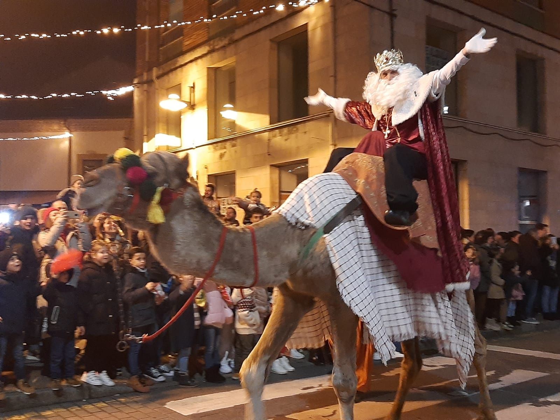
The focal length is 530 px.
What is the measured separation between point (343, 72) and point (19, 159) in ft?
53.5

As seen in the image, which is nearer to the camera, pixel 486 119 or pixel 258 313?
pixel 258 313

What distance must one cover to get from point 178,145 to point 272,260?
16.0m

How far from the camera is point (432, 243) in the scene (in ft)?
13.5

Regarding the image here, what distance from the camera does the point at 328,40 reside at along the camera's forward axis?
13195 mm

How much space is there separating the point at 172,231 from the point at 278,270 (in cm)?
79

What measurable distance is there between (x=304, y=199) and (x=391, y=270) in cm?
90

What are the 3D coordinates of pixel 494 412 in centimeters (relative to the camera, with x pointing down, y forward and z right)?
(199, 518, 211)

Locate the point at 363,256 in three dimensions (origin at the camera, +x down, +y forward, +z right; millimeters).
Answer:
(339, 3869, 617)

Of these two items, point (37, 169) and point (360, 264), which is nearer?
point (360, 264)

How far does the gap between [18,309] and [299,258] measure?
4.38m

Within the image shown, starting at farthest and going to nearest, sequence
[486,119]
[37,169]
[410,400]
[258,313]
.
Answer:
1. [37,169]
2. [486,119]
3. [258,313]
4. [410,400]

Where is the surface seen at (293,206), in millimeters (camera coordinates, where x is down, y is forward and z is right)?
(-26, 3771, 94)

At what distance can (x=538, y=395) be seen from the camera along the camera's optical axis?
20.3ft

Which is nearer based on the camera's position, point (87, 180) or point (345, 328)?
point (87, 180)

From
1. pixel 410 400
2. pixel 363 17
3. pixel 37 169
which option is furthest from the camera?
pixel 37 169

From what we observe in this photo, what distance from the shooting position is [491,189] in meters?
15.1

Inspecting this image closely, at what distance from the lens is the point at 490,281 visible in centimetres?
1136

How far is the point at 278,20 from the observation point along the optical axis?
1469 centimetres

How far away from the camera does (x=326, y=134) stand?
43.2ft

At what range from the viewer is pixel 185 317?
24.0 ft

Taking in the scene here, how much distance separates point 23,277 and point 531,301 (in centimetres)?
1145

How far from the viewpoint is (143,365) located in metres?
7.27
